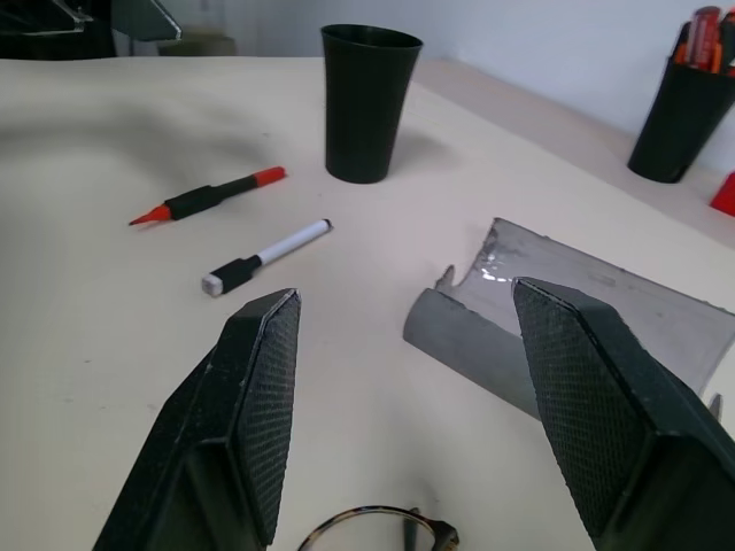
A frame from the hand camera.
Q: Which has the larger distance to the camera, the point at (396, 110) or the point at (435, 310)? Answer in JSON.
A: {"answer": "point at (396, 110)"}
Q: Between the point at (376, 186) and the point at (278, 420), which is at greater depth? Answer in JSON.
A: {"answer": "point at (376, 186)"}
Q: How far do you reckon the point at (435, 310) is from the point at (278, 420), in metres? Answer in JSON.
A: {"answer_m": 0.157}
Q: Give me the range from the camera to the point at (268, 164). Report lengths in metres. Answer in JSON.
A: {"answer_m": 0.400}
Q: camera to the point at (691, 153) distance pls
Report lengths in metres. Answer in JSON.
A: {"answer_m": 0.485}
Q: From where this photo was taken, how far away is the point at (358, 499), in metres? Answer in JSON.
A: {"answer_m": 0.183}
